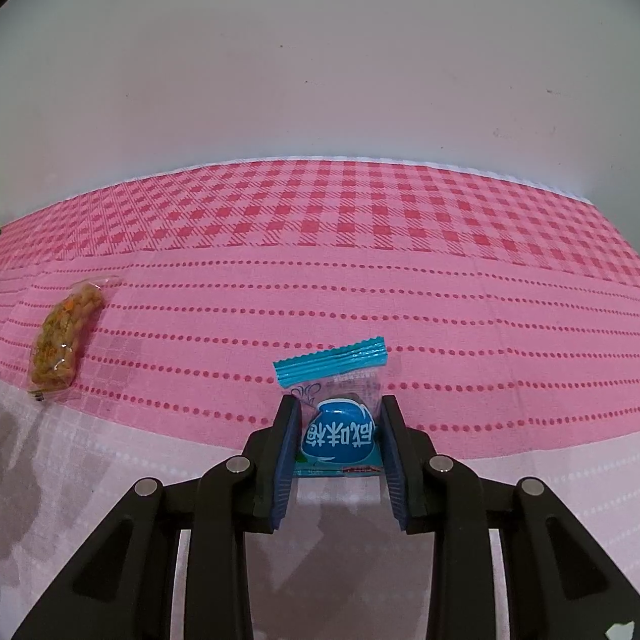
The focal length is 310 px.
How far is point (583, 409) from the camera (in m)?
0.123
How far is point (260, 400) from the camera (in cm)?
13.2
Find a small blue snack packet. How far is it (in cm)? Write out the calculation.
Pixel: (335, 383)
Edge pixels: (328, 349), (352, 475)
Apparent span = √((352 − 328)² + (475 − 349)²) = 128 px
Actual span ≈ 4.7 cm
Depth = focal length × actual span ÷ apparent span = 310 × 4.7 ÷ 128 = 11.4 cm
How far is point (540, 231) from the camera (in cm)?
22.9
